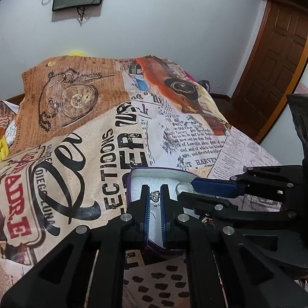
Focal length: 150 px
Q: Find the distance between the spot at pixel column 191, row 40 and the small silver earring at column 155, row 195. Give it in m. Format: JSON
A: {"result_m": 1.615}
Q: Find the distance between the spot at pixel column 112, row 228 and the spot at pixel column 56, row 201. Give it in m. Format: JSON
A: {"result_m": 0.140}
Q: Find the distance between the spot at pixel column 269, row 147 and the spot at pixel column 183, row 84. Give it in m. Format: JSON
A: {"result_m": 0.981}
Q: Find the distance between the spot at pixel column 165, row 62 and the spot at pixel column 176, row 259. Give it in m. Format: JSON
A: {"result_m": 0.750}
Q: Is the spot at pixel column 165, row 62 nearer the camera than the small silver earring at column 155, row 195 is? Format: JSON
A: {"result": false}
